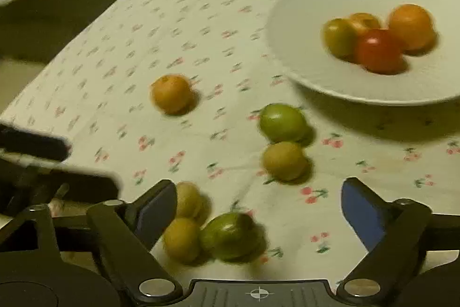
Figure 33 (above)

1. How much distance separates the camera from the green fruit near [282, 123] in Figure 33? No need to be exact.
approx. 242 mm
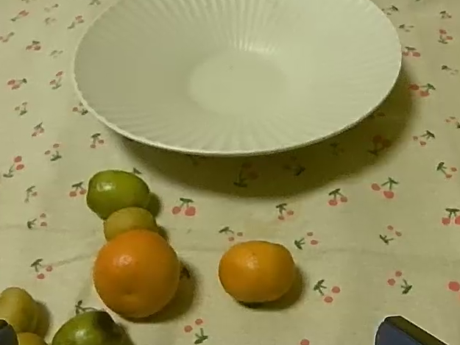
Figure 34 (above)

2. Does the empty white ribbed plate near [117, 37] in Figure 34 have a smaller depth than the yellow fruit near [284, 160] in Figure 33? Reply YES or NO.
NO
